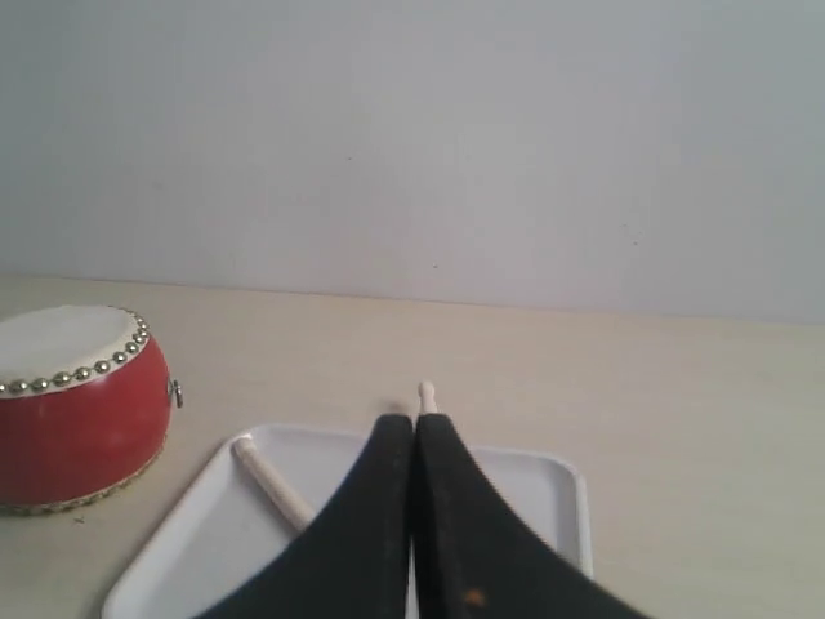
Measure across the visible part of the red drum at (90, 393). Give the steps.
Real size ≈ 12.5 cm
Edges: (90, 306), (90, 501)
Apparent size = 501 - 306 = 195 px
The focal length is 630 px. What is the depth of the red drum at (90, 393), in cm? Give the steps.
Distance from the camera = focal length * real size / apparent size = 630 * 12.5 / 195 = 40.4 cm
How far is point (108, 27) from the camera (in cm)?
63.3
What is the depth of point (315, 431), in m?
0.480
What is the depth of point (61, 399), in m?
0.362
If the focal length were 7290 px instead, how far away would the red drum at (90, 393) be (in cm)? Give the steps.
Distance from the camera = focal length * real size / apparent size = 7290 * 12.5 / 195 = 467.3 cm
